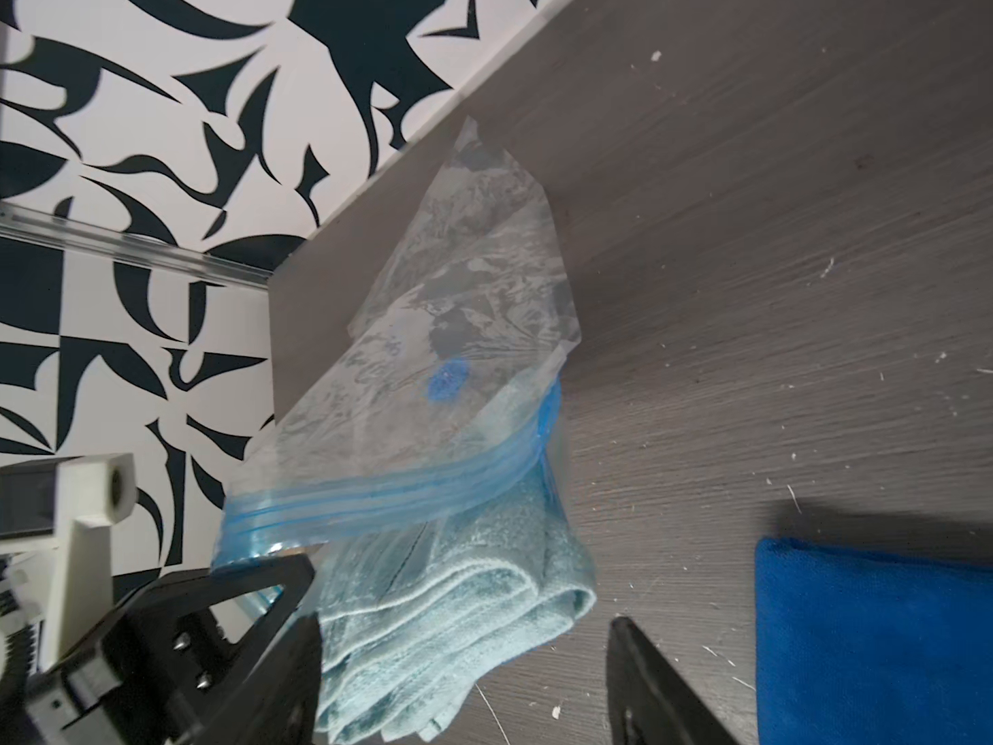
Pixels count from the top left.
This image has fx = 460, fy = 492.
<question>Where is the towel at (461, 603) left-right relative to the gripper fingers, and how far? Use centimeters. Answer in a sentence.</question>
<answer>In the left-right direction, the towel at (461, 603) is displaced from the claw by 0.9 centimeters to the left.</answer>
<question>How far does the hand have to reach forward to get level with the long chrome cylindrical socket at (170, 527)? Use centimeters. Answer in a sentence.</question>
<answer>There isn't a long chrome cylindrical socket in this view.</answer>
